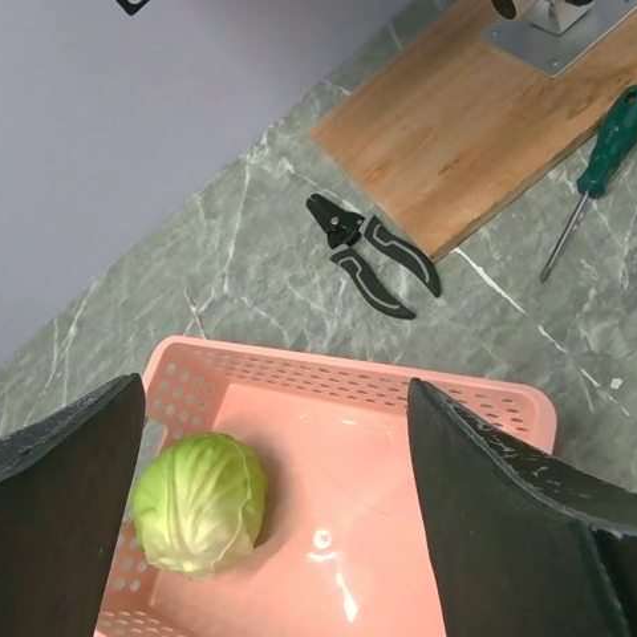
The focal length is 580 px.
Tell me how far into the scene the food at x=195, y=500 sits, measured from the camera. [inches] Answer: ~14.7 inches
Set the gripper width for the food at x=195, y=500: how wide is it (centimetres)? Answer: ~9.3 centimetres
